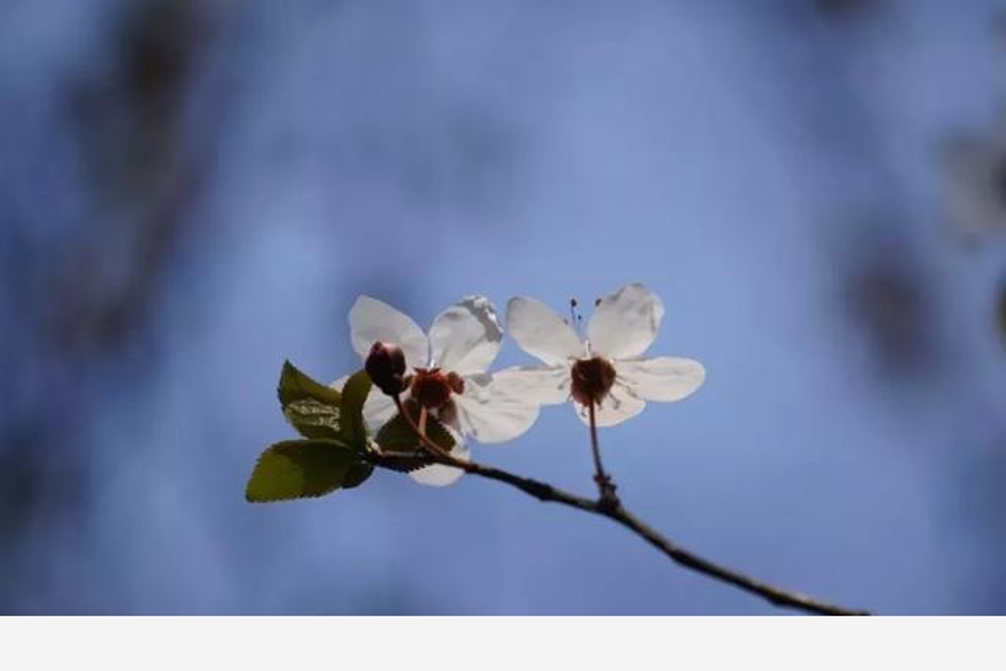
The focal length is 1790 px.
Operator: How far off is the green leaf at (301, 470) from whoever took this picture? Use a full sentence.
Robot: In this image, the depth of the green leaf at (301, 470) is roughly 219 millimeters.
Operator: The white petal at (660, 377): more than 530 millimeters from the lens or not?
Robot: Nope.
